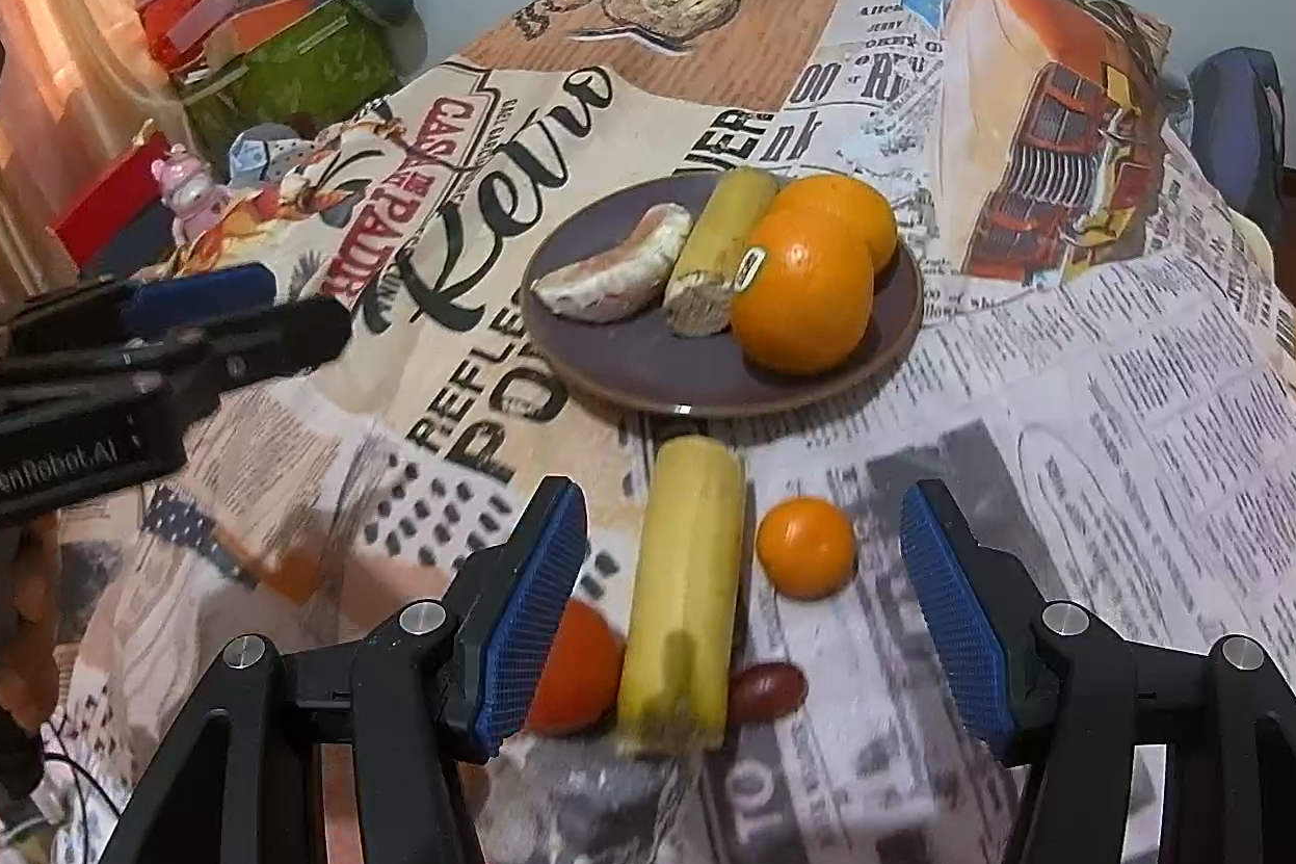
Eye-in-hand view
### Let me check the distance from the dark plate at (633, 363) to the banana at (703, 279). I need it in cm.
4.8 cm

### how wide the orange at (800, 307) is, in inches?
2.1 in

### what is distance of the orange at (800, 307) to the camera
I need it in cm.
23.5 cm

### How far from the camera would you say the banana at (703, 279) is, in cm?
27.9 cm

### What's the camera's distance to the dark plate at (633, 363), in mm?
279 mm

